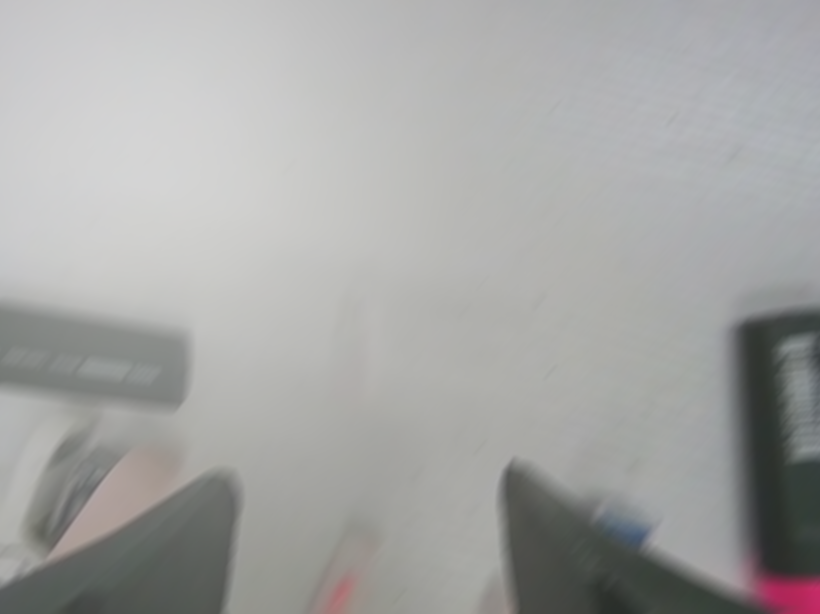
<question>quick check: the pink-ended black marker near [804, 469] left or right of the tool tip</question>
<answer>The pink-ended black marker near [804, 469]? right.</answer>
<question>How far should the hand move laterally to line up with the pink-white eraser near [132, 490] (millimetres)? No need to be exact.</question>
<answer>72 millimetres left to line up with the pink-white eraser near [132, 490].</answer>
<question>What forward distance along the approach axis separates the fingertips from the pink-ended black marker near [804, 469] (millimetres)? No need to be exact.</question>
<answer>25 millimetres in the pointing direction.</answer>
